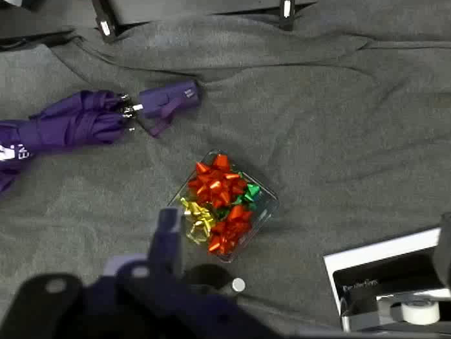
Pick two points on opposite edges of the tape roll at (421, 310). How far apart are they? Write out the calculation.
Real size ≈ 4.5 cm
Edge pixels: (402, 312), (439, 312)
Apparent size = 439 - 402 = 37 px
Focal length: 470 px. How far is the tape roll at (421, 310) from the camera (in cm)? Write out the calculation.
Distance = focal length · real size / apparent size = 470 · 4.5 / 37 = 57.2 cm
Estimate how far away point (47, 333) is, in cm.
9.0
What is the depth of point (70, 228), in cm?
67.2
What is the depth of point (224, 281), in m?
0.65
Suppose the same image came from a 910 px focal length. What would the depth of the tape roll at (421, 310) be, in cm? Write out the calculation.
Distance = focal length · real size / apparent size = 910 · 4.5 / 37 = 110.7 cm
